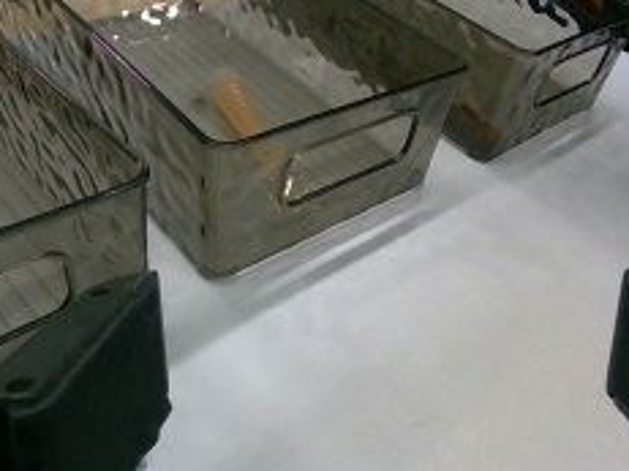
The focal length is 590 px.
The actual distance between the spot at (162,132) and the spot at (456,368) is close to 0.160 m.
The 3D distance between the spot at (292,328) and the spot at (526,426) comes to 0.107 m.
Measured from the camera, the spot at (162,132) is 0.246 m away.
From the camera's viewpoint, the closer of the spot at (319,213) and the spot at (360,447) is the spot at (360,447).
